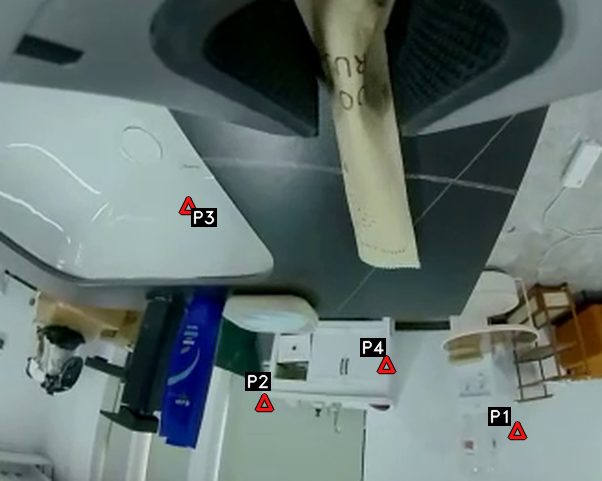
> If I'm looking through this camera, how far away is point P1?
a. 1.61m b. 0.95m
a
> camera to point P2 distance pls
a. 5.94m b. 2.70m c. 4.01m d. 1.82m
b
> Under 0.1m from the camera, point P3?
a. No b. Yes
a
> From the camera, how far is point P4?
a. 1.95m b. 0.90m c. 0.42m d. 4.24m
a
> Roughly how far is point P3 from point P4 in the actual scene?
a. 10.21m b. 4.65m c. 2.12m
c
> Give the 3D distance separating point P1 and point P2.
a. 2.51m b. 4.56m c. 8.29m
a
